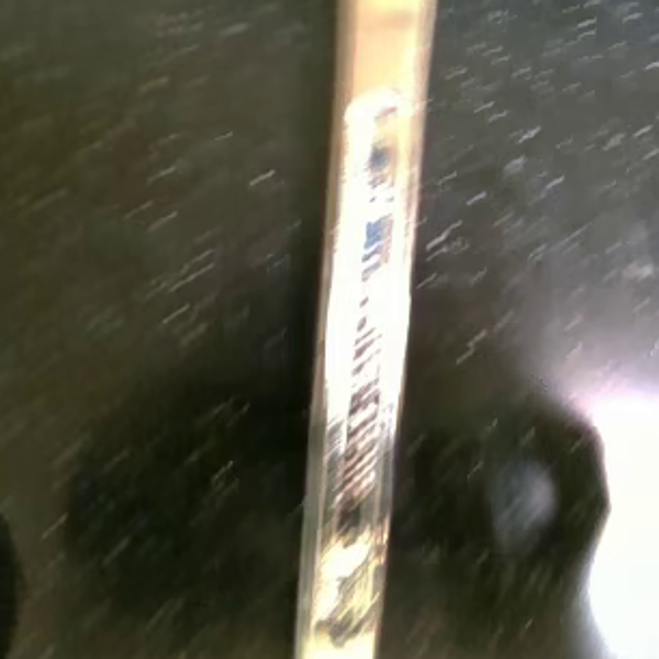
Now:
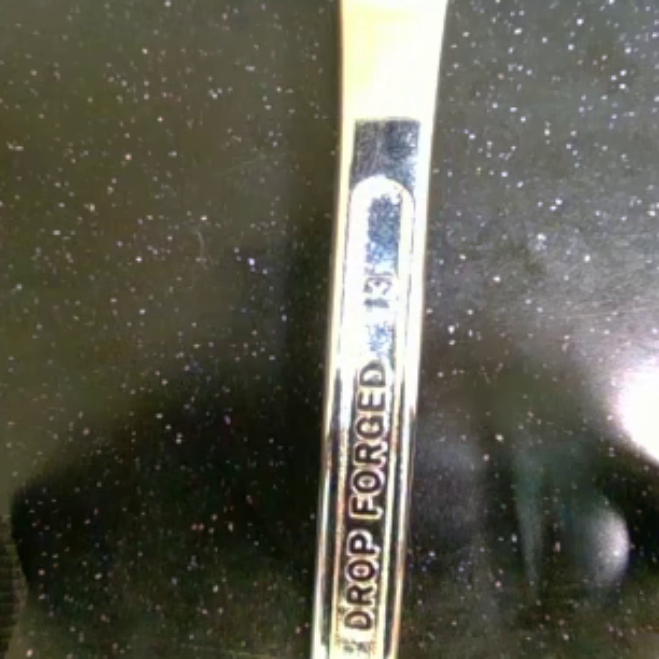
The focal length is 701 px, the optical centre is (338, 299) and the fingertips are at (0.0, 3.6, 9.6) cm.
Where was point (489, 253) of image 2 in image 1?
[474, 173]
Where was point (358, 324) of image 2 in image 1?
[358, 229]
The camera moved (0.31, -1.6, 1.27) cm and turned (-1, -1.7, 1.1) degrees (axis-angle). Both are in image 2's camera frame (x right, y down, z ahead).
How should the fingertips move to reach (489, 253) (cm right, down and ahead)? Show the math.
Match in image 1: (474, 173)
Lens distortion: small
Corrected for the turn = (474, 173) rotated by (1, 1.7, -1.1) degrees = (494, 157)
Parallax in y = 157 - 253 = -96 px
Pixels from centre = 157 - 299 = -142 px
Depth = (focal length · move down - pixels from centre · move ahead) / parallax = (701 · (-1.6) - (-142) · 1.27) / (-96) = (-1121.6 - (-180.34)) / (-96) = -941.26 / (-96) = 9.8 cm
Right of the camera = (x - centre x) · depth / focal length = (489 - 338) · 9.8 / 701 = 2.1 cm
Down from the camera = (y - centre y) · depth / focal length = (253 - 299) · 9.8 / 701 = -0.6 cm
Offset = (right, down, depth) - fingertips = (2.1, -0.6, 9.8) - (0.0, 3.6, 9.6) = (2.1, -4.2, 0.2) cm
Between the fingers? no
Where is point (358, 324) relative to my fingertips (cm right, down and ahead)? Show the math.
Match in image 1: (358, 229)
Lens distortion: small
Corrected for the turn = (358, 229) rotated by (1, 1.7, -1.1) degrees = (377, 216)
Parallax in y = 216 - 324 = -108 px
Pixels from centre = 216 - 299 = -83 px
Depth = (focal length · move down - pixels from centre · move ahead) / parallax = (701 · (-1.6) - (-83) · 1.27) / (-108) = (-1121.6 - (-105.41)) / (-108) = -1016.19 / (-108) = 9.4 cm
Right of the camera = (x - centre x) · depth / focal length = (358 - 338) · 9.4 / 701 = 0.3 cm
Down from the camera = (y - centre y) · depth / focal length = (324 - 299) · 9.4 / 701 = 0.3 cm
Offset = (right, down, depth) - fingertips = (0.3, 0.3, 9.4) - (0.0, 3.6, 9.6) = (0.3, -3.3, -0.2) cm
Between the fingers? no
